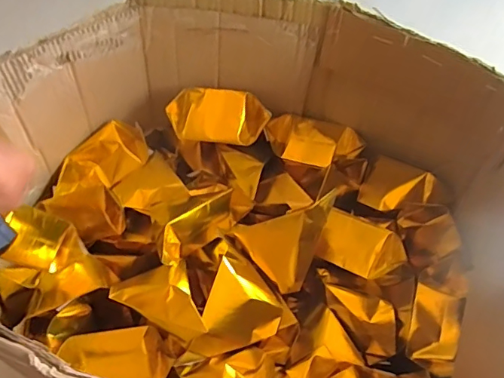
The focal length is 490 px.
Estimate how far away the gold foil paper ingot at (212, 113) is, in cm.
69.9
